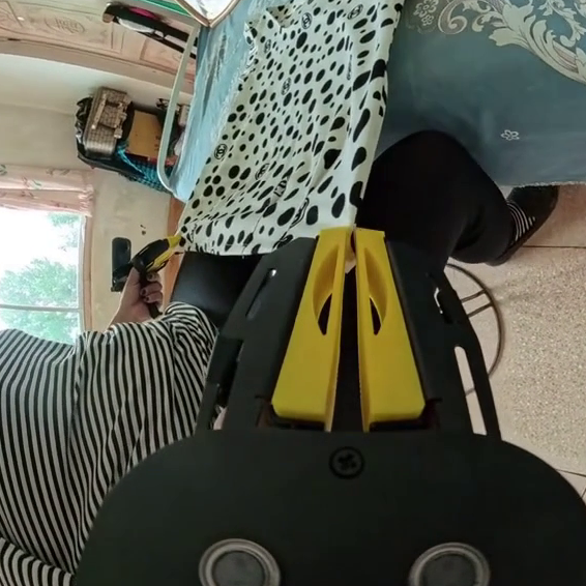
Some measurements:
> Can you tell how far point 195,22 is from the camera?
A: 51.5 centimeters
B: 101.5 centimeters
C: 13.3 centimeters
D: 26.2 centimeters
B
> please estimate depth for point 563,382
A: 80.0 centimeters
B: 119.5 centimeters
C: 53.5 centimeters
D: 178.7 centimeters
C
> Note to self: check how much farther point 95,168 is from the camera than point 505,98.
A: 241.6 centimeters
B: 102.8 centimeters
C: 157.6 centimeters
A
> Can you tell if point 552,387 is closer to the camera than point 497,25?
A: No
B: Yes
A
